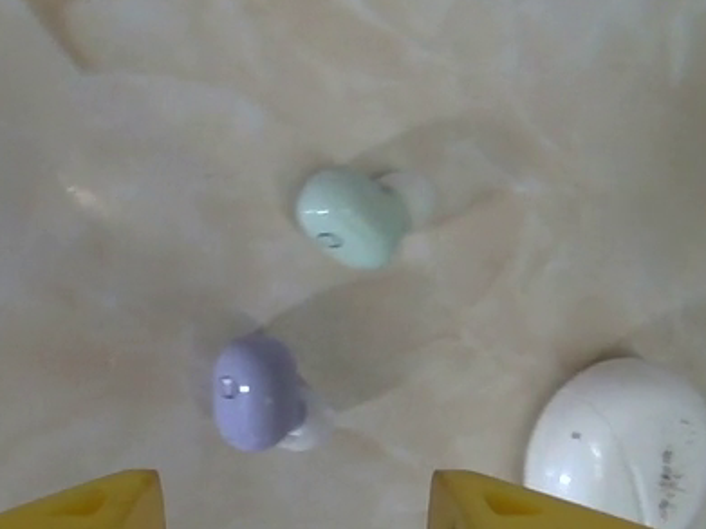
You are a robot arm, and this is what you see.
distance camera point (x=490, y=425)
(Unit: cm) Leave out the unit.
16.9
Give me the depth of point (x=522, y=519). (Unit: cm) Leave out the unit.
7.8
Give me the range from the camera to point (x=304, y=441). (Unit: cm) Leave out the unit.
14.7
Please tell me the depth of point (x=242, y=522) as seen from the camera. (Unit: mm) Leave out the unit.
145
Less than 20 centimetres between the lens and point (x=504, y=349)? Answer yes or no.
yes
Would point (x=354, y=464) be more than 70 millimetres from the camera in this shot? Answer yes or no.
yes
